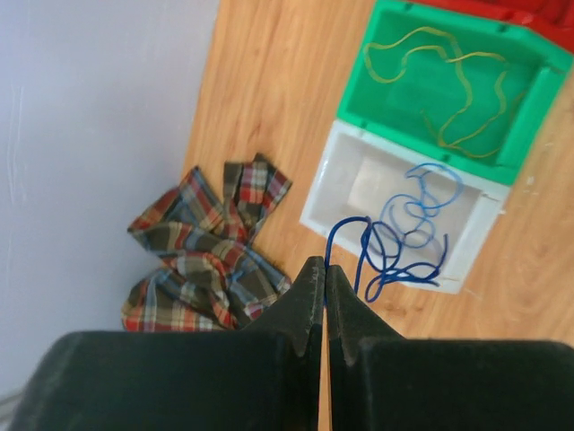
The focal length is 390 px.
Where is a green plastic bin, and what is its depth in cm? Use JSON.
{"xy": [417, 105], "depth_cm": 42.8}
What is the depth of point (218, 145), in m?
0.601
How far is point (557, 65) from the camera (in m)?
0.324
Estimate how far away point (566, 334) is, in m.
0.377
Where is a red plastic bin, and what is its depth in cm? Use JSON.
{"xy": [554, 26], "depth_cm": 31.0}
